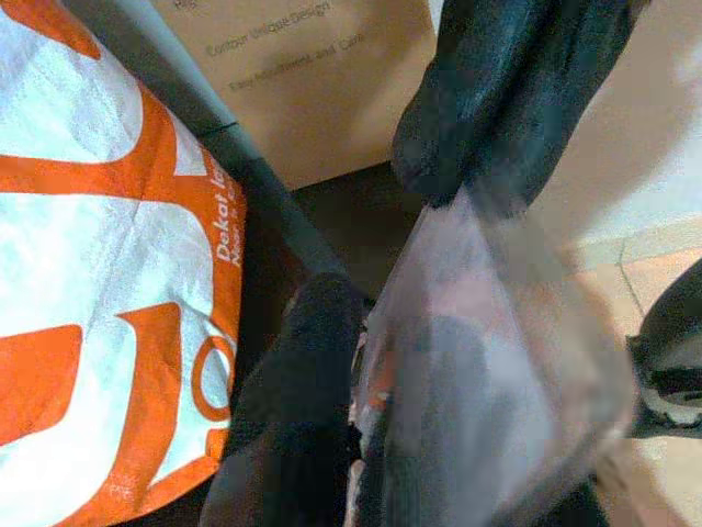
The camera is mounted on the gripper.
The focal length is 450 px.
Relative to the camera, the spot at pixel 54,349 sits at a depth of 8 in.
Along the camera's viewing axis, the spot at pixel 184,166 is 12 in out.
The spot at pixel 216,352 appears at a camera distance of 11 in.
The depth of the spot at pixel 48,393 is 8 in.
The camera sees the spot at pixel 60,201 at a depth of 9 in.
